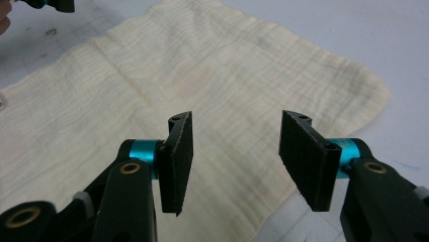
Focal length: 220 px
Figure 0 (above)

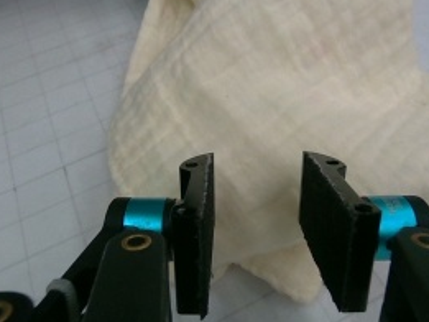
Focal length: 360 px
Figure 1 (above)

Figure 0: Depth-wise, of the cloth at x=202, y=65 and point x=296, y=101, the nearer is point x=296, y=101.
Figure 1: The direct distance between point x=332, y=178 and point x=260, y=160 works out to 5.6 centimeters.
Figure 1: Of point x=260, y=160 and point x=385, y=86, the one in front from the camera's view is point x=260, y=160.
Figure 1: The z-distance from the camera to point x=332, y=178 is 8.3 centimeters.
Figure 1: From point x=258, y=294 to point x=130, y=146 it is 8.6 centimeters.
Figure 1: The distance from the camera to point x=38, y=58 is 23.0 centimeters.
